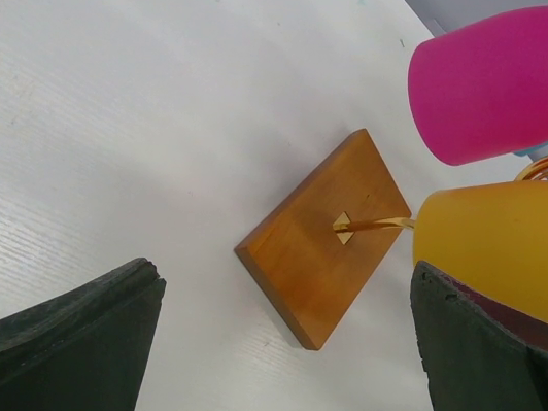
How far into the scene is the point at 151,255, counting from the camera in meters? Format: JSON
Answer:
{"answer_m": 0.335}
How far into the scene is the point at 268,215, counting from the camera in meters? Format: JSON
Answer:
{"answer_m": 0.408}
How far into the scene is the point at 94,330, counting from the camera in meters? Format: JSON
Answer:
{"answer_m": 0.104}
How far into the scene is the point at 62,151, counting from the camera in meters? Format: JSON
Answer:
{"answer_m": 0.309}
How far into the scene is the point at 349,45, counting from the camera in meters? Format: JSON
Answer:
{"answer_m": 0.523}
